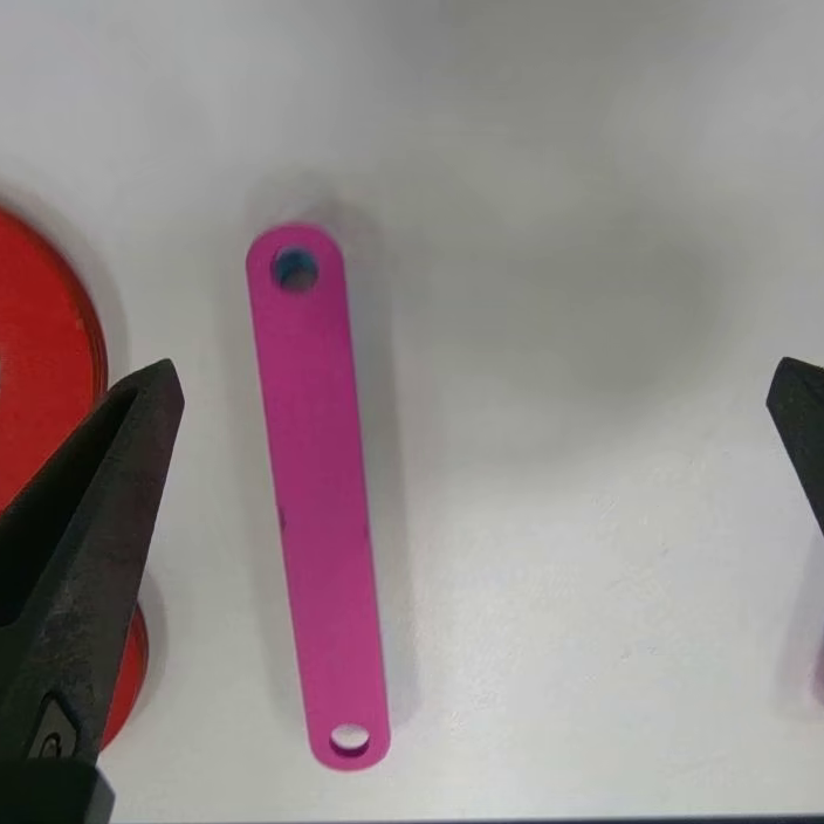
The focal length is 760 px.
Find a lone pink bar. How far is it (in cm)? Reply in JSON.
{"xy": [320, 491], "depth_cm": 16.3}
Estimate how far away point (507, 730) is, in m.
0.193
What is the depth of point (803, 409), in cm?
10.9
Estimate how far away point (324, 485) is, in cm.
16.3
